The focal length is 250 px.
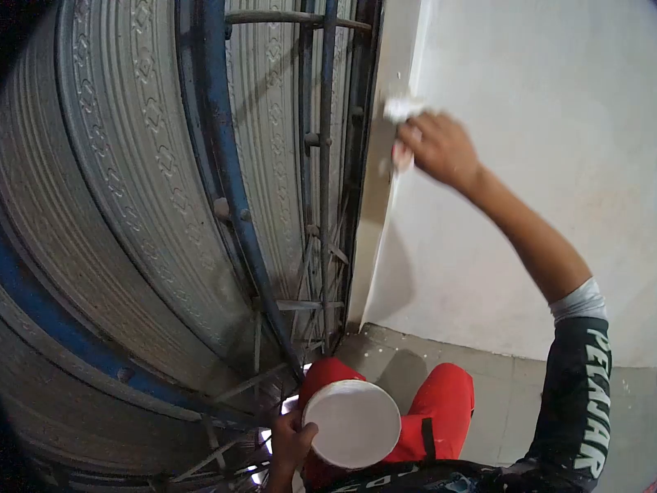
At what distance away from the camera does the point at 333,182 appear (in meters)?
0.503

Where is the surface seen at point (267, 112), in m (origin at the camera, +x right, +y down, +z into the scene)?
(-0.077, -0.160, 0.266)

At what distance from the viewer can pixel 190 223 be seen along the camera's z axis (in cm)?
21.6

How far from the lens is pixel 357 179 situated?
48.6 centimetres

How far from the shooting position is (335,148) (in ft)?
1.466

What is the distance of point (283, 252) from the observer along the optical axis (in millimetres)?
448

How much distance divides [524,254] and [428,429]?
0.498 m

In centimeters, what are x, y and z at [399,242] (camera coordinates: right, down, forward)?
(19.0, -1.0, 66.0)

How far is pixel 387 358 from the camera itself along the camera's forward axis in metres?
0.916

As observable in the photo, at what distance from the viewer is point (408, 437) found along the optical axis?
1.546ft

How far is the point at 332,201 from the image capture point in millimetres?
536

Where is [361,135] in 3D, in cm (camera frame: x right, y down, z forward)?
(5.5, -19.6, 41.4)

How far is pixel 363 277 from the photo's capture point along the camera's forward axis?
0.716 m

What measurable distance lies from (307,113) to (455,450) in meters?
0.756
